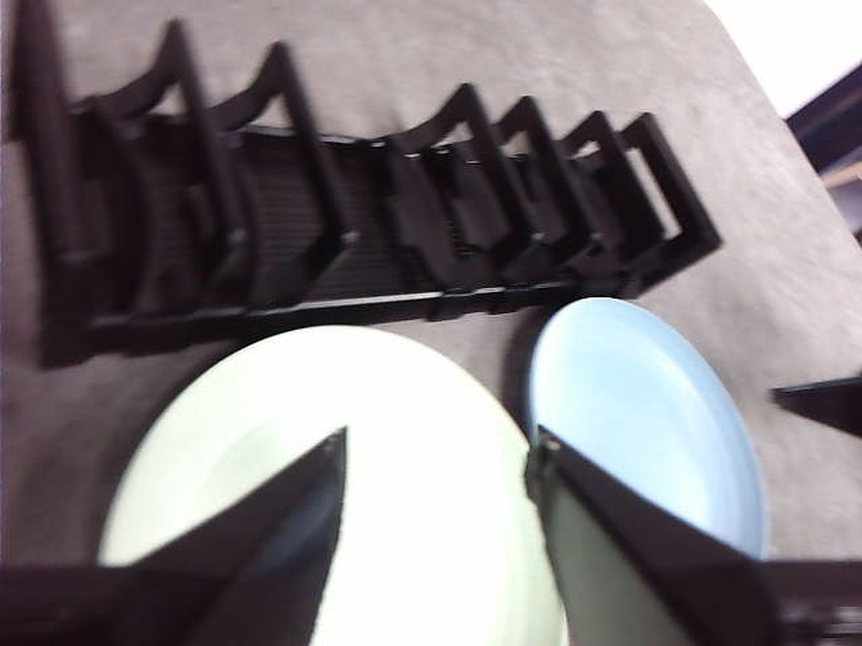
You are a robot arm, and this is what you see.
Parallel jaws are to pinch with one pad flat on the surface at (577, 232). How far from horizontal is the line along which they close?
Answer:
about 6°
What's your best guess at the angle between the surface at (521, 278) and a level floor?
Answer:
about 61°
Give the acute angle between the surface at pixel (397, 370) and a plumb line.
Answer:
about 50°
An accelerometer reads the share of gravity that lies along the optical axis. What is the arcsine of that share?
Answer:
about 47°
